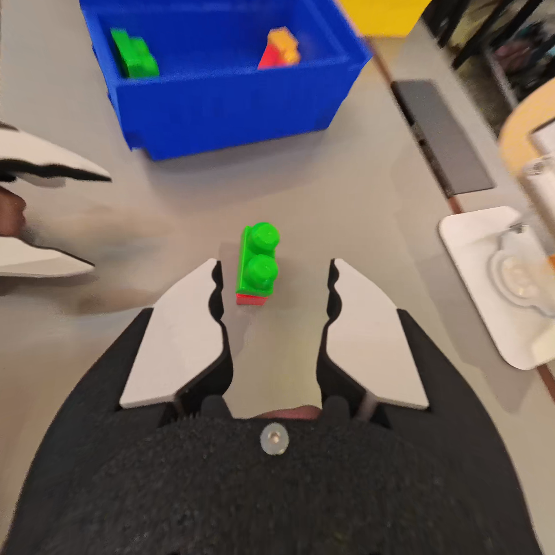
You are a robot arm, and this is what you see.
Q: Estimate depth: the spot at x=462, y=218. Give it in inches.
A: about 14 in
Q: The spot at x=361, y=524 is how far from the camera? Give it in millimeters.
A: about 39 mm
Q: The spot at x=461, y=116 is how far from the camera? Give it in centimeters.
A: about 44 cm
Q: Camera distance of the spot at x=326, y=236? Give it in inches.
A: about 12 in
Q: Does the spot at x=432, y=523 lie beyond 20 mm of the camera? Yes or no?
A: yes
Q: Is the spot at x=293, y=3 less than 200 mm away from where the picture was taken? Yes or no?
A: no
